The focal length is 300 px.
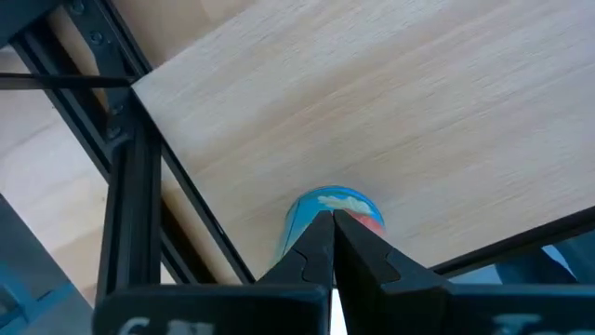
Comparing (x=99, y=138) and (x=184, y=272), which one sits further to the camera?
(x=184, y=272)

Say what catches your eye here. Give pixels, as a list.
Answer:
- blue-and-red can [332,207]

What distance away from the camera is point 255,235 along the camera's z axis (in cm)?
21.0

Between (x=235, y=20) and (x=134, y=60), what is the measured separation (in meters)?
0.090

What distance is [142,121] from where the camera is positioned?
7.74 inches

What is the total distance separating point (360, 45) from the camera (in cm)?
16.8

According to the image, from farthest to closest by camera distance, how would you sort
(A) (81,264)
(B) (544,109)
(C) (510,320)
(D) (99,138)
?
(A) (81,264) → (D) (99,138) → (B) (544,109) → (C) (510,320)

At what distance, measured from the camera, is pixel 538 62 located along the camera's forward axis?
0.158 m

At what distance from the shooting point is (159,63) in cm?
23.2

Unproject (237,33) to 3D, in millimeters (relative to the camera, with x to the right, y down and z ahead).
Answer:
(-37, -80, 176)

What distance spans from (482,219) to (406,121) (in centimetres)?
7.9

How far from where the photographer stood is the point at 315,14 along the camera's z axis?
0.167 meters

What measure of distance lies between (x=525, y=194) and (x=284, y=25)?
17.3 centimetres

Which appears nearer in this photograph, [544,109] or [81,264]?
[544,109]

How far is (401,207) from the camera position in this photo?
19.0cm

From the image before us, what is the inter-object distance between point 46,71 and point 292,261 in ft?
0.874

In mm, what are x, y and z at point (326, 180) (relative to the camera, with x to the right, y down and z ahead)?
(17, 7, 192)

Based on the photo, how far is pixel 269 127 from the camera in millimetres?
188
